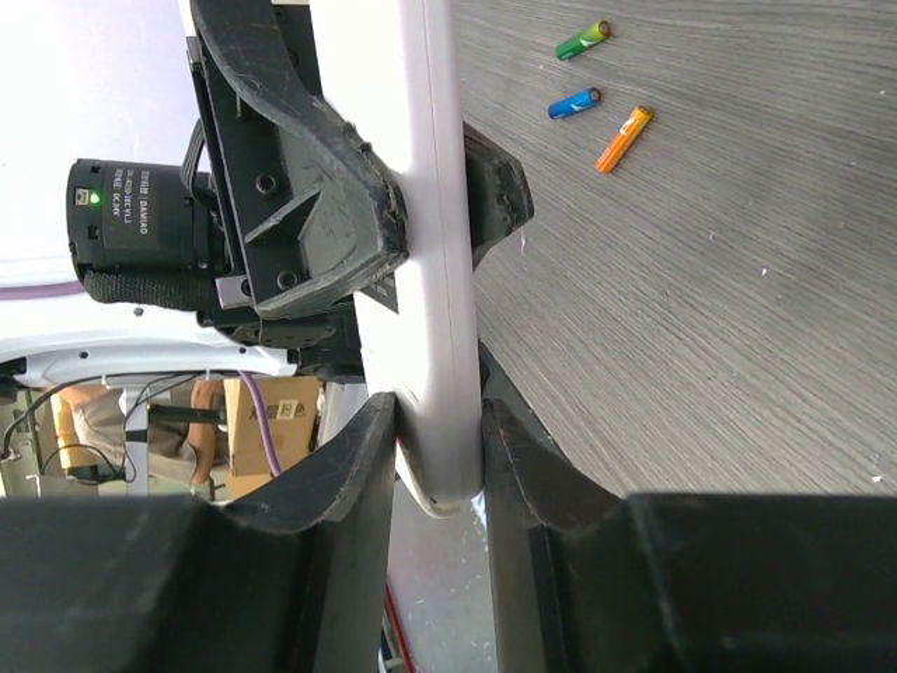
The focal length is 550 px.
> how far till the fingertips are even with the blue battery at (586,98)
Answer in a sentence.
Counting only the direction the gripper points, the blue battery at (586,98) is ahead of the jaw tips by 0.246 m.
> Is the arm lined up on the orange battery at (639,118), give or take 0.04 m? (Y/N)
N
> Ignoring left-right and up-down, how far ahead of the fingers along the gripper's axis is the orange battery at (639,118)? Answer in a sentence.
Counting only the direction the gripper points, the orange battery at (639,118) is ahead of the jaw tips by 0.201 m.
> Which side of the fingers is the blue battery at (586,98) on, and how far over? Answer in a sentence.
The side-to-side move that centers the gripper on the blue battery at (586,98) is 0.085 m to the right.
